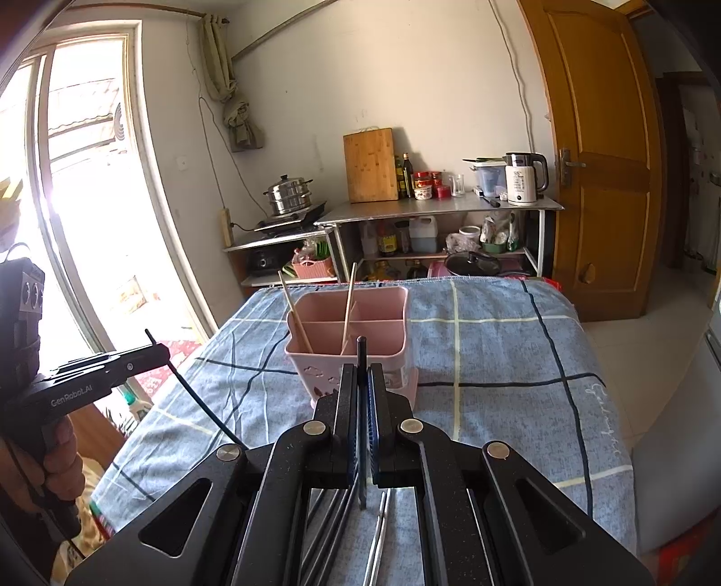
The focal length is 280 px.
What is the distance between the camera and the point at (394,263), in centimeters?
173.0cm.
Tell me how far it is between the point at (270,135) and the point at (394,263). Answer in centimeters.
122.2cm.
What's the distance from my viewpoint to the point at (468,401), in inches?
12.9in.
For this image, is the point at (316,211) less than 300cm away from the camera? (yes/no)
Yes.
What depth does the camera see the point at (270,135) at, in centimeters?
156.5cm.
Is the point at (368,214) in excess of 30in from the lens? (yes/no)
Yes.
